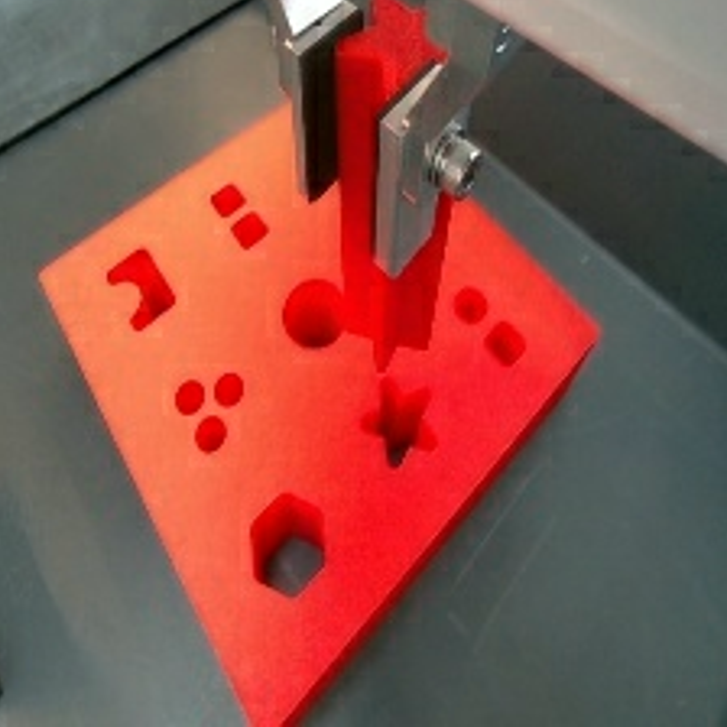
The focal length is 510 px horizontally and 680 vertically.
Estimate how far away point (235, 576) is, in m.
0.222
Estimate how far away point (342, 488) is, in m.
0.240
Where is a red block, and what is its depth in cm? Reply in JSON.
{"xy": [245, 413], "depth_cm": 25.7}
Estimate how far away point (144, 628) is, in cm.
25.8
